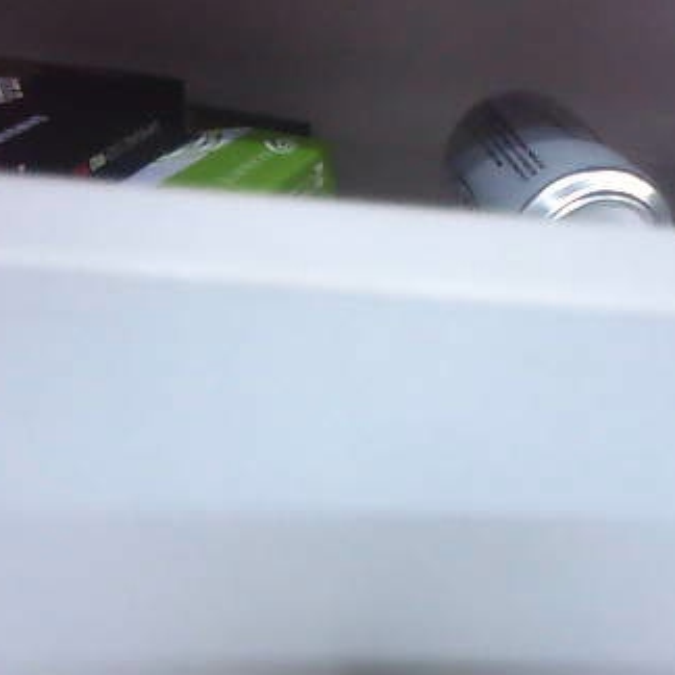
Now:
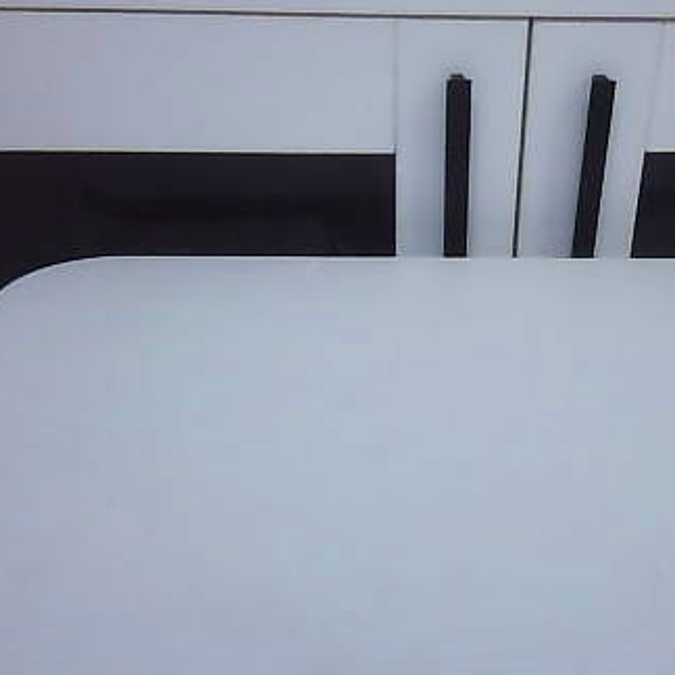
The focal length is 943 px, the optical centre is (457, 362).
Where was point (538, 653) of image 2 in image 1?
out of view
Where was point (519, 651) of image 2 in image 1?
out of view
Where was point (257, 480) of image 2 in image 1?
out of view
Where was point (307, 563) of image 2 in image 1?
out of view
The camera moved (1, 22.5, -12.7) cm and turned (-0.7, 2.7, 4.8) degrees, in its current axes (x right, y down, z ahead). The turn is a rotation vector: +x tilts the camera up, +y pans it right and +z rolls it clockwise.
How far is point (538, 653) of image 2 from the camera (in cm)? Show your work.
Match in image 1: out of view, so can't triangulate
Estimated depth ≈ 26.5 cm
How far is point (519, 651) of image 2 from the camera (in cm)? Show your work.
Match in image 1: out of view, so can't triangulate
Estimated depth ≈ 26.5 cm
